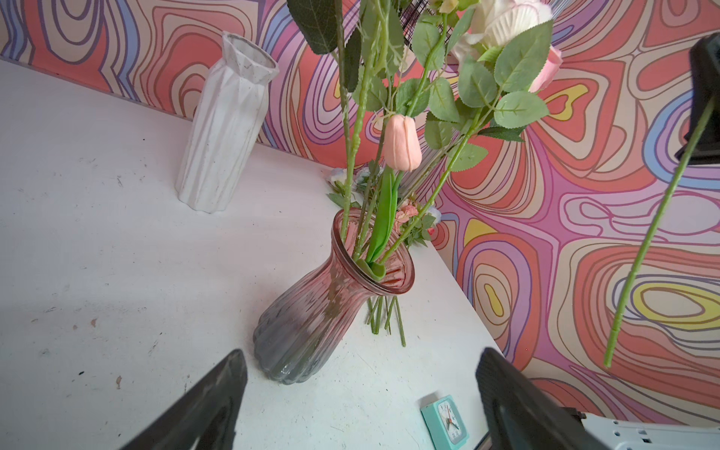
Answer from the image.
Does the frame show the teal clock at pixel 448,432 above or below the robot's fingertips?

below

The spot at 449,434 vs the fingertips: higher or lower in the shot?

lower

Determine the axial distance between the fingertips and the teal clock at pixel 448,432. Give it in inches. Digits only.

5.9

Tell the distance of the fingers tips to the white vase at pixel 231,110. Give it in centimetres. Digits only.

33.6

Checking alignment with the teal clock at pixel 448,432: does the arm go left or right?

right

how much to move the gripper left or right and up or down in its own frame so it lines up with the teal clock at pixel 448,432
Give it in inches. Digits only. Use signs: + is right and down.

[5.4, 14.3]

